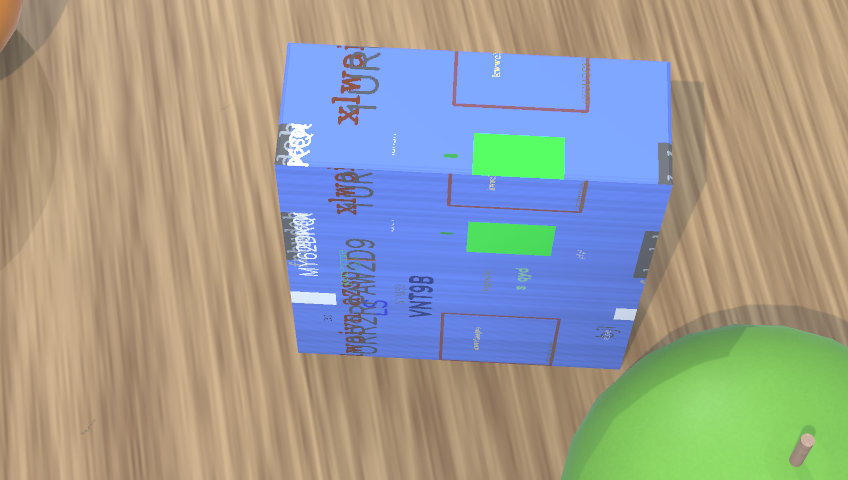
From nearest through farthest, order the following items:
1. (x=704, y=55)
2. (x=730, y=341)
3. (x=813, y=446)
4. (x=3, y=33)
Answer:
1. (x=813, y=446)
2. (x=730, y=341)
3. (x=3, y=33)
4. (x=704, y=55)

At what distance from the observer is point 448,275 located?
0.36 metres

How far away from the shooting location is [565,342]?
38.8cm

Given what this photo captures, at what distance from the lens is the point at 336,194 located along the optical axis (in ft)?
1.09

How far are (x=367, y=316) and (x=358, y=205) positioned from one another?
5.1 centimetres

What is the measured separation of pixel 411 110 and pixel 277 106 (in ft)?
0.36

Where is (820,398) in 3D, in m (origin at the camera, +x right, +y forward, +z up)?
(0.074, 0.318, -0.030)

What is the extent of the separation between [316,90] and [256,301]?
3.57 inches

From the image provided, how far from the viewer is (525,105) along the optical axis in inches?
12.99

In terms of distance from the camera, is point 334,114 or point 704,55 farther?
point 704,55

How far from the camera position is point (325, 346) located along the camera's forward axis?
397 mm

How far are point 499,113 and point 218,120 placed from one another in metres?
0.12

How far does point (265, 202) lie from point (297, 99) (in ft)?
0.31

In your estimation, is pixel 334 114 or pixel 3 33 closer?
pixel 334 114

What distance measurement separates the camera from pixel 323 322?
38.5 centimetres

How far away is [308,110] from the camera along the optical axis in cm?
32.9

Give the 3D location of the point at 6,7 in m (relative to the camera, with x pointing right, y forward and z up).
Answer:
(-0.101, 0.410, 0.056)

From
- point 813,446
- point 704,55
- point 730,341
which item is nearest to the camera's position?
point 813,446

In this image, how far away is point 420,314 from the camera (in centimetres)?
37.9

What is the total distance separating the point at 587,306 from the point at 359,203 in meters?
0.06

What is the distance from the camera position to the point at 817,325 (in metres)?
0.41

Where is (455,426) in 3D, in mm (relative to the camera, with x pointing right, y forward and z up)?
(7, 393, -43)
